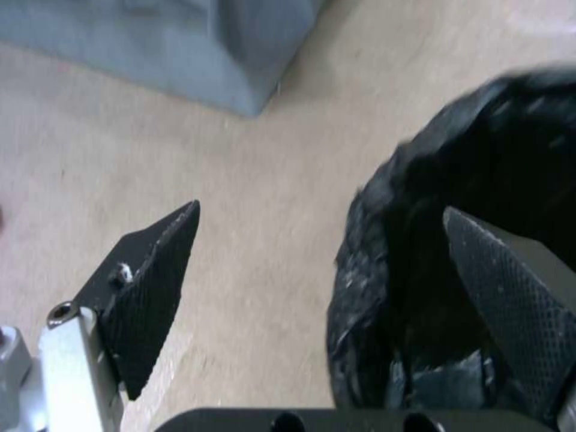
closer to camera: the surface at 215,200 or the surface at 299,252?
It's the surface at 299,252.
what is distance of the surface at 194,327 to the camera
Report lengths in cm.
Around 42.7 centimeters.
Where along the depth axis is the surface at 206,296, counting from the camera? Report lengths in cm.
That's 44.5 centimeters.
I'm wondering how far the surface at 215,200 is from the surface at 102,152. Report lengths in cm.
31.0 centimeters
